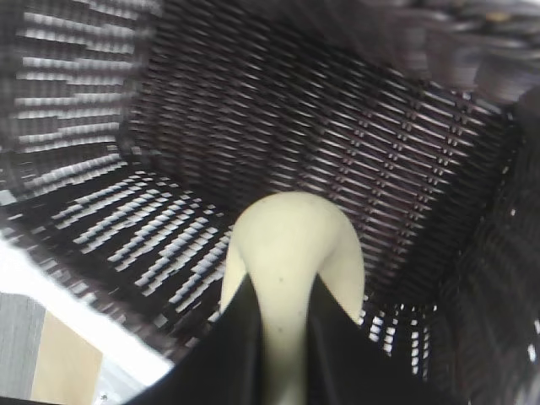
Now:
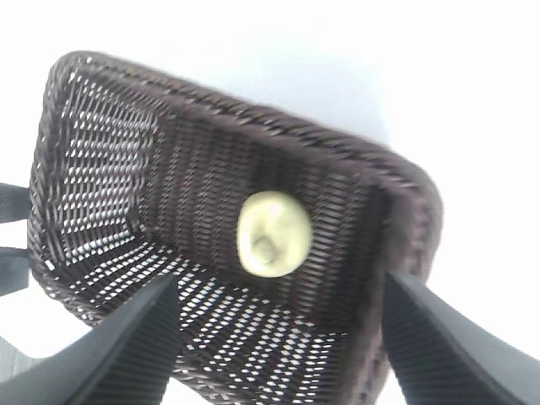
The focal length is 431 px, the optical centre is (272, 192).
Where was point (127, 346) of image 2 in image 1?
on the gripper
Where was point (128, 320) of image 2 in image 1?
on the gripper
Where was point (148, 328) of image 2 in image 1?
on the gripper
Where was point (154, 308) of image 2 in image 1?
on the gripper
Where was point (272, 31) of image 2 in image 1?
out of view
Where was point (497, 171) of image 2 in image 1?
out of view
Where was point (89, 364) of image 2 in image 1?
on the gripper
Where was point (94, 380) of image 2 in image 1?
on the gripper
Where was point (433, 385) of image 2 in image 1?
on the gripper
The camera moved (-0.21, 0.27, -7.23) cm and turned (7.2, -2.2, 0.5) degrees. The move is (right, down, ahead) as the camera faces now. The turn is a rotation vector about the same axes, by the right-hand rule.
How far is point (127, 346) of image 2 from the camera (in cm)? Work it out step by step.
Same point in image 1: it moves with the camera, so can't triangulate
Depth by eye ≈ 9.2 cm
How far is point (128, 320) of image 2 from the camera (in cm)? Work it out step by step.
Same point in image 1: it moves with the camera, so can't triangulate
Depth by eye ≈ 9.4 cm
